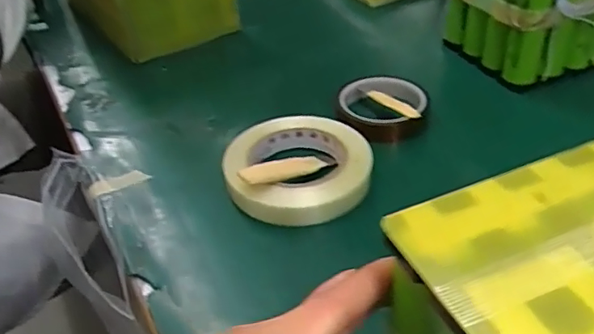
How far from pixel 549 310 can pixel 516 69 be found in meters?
0.435

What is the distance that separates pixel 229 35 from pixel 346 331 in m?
0.513

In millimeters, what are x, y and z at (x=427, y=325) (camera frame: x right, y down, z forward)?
(53, 64, 225)

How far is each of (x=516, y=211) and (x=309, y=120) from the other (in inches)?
11.79

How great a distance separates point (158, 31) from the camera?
65.0cm

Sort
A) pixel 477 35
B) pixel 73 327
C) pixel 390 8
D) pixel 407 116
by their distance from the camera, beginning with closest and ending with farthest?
pixel 407 116
pixel 477 35
pixel 390 8
pixel 73 327

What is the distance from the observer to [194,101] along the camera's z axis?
0.590m

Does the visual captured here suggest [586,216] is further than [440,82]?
No

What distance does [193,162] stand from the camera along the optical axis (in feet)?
1.926

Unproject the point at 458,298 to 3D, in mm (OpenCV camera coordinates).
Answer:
(59, 48, 204)

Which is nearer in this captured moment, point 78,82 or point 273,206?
point 273,206

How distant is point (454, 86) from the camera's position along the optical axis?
0.674 meters

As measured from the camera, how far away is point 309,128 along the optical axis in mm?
510

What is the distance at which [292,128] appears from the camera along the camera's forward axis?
1.684 feet

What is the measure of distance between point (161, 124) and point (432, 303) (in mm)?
403

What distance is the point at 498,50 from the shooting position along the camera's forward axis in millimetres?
597

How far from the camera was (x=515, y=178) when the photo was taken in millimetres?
255

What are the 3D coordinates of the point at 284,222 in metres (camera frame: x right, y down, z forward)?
(-0.010, 0.044, 0.440)

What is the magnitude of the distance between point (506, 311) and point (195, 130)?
40.8cm

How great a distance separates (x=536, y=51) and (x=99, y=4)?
490 mm

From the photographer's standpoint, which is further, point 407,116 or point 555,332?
point 407,116

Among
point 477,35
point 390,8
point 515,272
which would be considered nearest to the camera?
point 515,272

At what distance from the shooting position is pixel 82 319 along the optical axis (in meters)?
1.168
